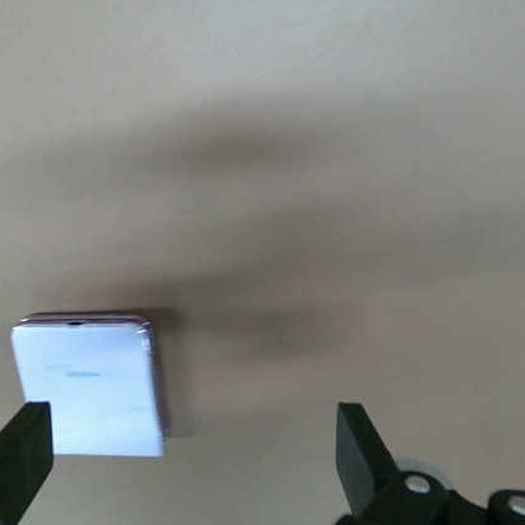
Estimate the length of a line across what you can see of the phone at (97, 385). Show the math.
Physical size ≈ 7.5 cm
Opposite edges: (21, 385), (159, 385)
Size in pixels = 159 − 21 = 138 px
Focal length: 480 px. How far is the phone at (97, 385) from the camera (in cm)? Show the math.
Depth = focal length × physical size / size in pixels = 480 × 7.5 / 138 = 26.1 cm
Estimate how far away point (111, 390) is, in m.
0.26
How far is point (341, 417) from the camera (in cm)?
14.0
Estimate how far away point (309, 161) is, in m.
0.23
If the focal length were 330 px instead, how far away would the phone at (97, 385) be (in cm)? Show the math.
Depth = focal length × physical size / size in pixels = 330 × 7.5 / 138 = 17.9 cm
